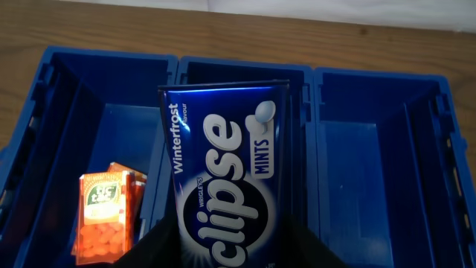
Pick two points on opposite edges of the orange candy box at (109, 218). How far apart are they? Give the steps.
Real span ≈ 4.0 cm
Edges: (78, 217), (133, 219)
Span in pixels = √((133 - 78)² + (219 - 217)²) = 55 px
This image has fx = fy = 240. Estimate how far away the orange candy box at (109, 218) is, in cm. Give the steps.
Depth = focal length × real span / span in pixels = 240 × 4.0 / 55 = 17.5 cm
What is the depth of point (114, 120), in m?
0.241
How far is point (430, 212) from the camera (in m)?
0.177
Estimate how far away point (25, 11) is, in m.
0.297
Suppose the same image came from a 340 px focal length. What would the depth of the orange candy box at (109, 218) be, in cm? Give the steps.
Depth = focal length × real span / span in pixels = 340 × 4.0 / 55 = 24.7 cm
